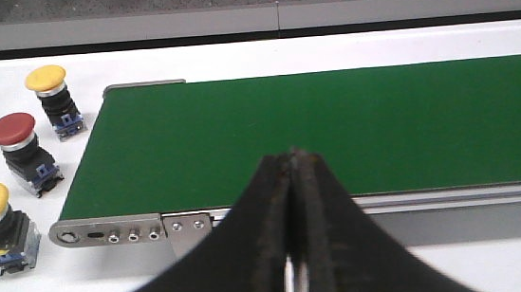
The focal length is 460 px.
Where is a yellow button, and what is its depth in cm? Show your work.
Position in the image: (43, 80)
Edge pixels: (26, 78), (64, 78)
Size in pixels = 64 − 26 = 38 px
True size ≈ 3.6 cm
Distance from the camera = focal length × true size / size in pixels = 460 × 3.6 / 38 = 43.6 cm
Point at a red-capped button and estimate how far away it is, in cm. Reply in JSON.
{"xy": [13, 128], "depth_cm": 40.5}
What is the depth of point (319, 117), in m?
0.404
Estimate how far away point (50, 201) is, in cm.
43.5
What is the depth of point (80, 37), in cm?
61.9
